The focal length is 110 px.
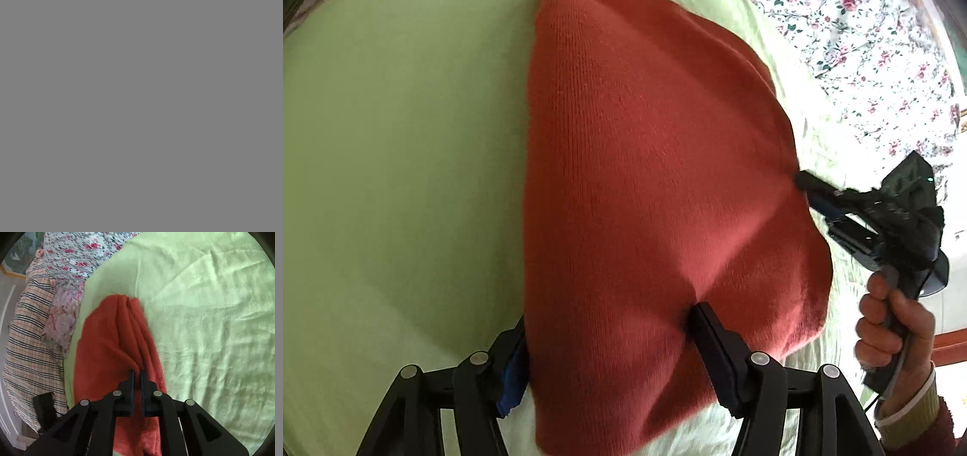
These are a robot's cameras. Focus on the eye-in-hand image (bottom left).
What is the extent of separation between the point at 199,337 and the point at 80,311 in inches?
18.79

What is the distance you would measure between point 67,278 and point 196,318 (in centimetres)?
61.1

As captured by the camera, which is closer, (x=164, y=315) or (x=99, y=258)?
(x=164, y=315)

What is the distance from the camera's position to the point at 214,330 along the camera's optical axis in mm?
89

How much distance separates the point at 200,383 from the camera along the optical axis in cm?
9.3

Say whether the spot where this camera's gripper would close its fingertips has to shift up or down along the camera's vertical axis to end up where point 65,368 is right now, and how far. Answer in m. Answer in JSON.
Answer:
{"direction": "down", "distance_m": 0.098}

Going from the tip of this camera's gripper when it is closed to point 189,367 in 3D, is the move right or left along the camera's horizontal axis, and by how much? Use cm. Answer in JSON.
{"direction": "right", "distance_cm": 5.7}

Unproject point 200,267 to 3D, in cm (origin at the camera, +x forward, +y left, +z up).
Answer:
(8.9, -8.2, 10.2)

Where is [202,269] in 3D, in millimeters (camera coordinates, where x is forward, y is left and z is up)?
(87, -84, 98)

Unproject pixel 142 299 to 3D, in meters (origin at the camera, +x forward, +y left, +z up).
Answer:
(0.159, -0.010, 0.076)

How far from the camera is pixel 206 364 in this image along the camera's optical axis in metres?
0.092

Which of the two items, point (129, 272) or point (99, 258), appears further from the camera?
point (99, 258)

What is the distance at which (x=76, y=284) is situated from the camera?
1.399 feet

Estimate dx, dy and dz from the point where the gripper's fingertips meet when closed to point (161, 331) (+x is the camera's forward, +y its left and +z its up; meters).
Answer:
(0.006, -0.031, 0.056)

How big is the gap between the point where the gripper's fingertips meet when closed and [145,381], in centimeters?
3.6

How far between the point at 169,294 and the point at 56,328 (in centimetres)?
57.8

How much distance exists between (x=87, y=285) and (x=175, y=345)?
45.1 cm

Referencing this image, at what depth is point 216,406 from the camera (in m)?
0.072

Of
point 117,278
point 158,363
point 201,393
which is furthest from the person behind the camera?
point 117,278

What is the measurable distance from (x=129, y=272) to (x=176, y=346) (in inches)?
6.99

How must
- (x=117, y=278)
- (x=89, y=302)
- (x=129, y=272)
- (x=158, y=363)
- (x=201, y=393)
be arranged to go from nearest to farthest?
(x=201, y=393) < (x=158, y=363) < (x=129, y=272) < (x=117, y=278) < (x=89, y=302)

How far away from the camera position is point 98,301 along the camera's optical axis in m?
0.283

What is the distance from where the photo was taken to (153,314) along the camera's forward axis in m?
0.146

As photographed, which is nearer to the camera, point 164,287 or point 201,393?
point 201,393

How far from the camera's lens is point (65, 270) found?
309mm

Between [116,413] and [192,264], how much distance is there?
0.601 feet

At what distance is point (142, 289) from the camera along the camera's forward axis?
15.8cm
